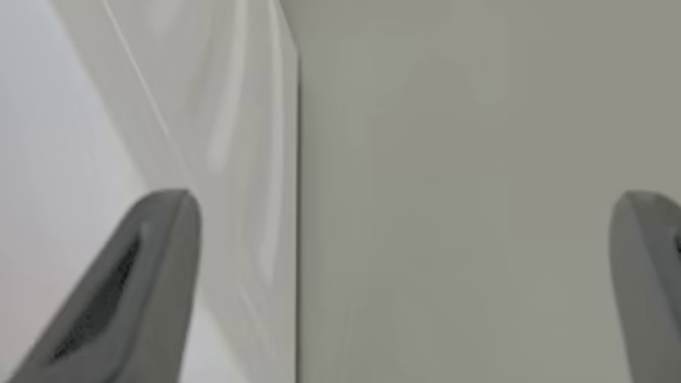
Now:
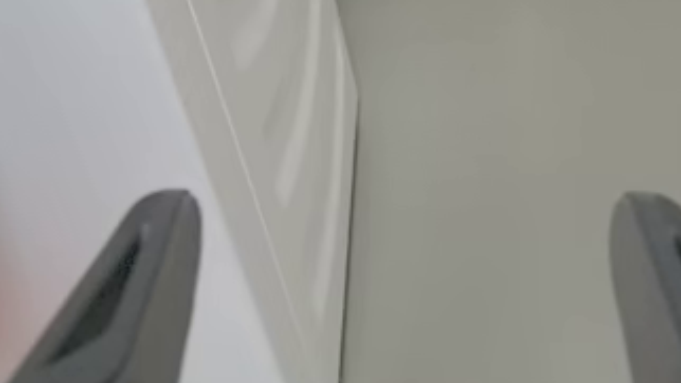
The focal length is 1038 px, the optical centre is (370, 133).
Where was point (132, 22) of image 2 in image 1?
out of view
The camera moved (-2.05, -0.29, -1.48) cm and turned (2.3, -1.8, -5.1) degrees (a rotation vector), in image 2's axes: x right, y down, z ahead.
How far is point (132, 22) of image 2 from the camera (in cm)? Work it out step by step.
Match in image 1: out of view, so can't triangulate
Depth ≈ 43.8 cm
